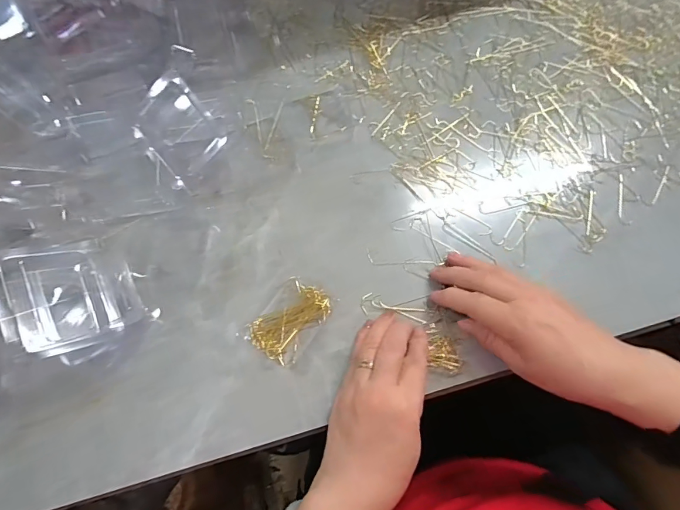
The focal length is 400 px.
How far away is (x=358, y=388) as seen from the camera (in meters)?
0.298

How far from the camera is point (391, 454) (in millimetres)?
275

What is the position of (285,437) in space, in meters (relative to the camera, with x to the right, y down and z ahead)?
(-0.044, 0.148, 0.324)

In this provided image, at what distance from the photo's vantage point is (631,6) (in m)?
0.511

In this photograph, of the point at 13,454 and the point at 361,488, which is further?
the point at 13,454

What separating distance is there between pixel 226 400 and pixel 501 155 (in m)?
0.360

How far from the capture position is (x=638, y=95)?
17.98 inches

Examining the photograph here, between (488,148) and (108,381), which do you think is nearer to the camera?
(108,381)

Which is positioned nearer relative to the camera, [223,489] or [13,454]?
[13,454]

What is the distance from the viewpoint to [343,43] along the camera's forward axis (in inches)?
19.06

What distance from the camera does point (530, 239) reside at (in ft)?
1.260

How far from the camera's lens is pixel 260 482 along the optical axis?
928mm

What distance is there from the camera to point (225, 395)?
1.106 ft

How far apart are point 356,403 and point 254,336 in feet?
0.355

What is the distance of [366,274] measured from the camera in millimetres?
374

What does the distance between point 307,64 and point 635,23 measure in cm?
41.3

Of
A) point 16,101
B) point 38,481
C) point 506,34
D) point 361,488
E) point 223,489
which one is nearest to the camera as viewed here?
point 361,488

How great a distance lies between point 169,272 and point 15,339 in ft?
0.401

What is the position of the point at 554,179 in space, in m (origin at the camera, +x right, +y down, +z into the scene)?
(0.222, -0.079, 0.414)

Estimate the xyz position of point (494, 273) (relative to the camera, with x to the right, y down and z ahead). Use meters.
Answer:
(0.131, 0.016, 0.340)

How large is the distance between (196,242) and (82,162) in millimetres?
151

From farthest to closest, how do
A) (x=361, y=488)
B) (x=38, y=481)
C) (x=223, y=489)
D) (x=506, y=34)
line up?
1. (x=223, y=489)
2. (x=506, y=34)
3. (x=38, y=481)
4. (x=361, y=488)

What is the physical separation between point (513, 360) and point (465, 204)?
0.160 metres
